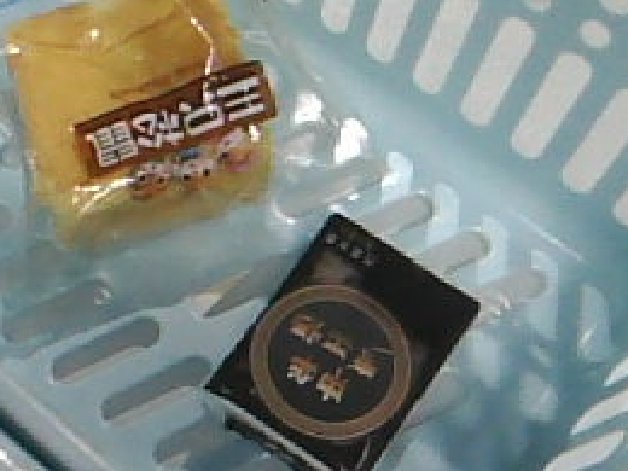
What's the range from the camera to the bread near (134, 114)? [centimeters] 36.5 centimeters
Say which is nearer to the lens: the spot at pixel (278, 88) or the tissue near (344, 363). the tissue near (344, 363)
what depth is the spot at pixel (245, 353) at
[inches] 14.3 inches
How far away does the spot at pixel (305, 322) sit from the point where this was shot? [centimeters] 36.8 centimeters
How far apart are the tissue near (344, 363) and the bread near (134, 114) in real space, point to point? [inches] 3.9 inches
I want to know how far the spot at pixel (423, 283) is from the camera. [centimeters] 37.9 centimeters
